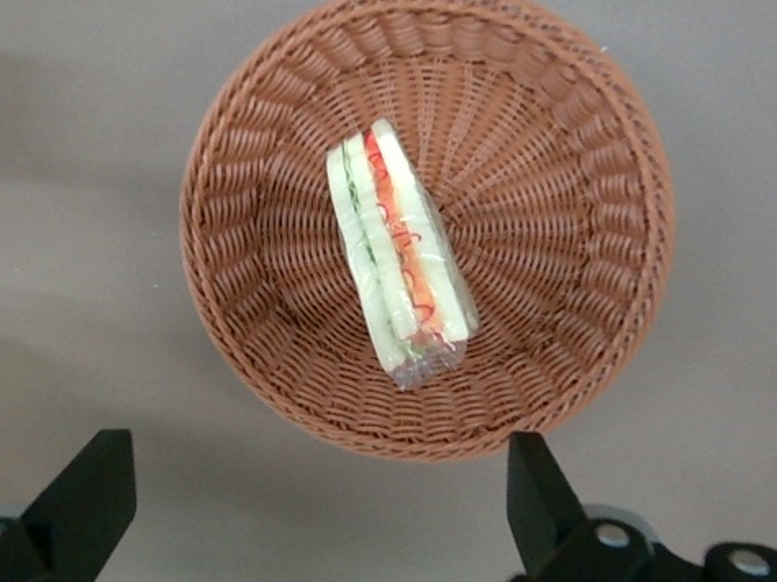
Side to side, the width of the reddish-brown wicker basket is about twenty-nine centimetres.
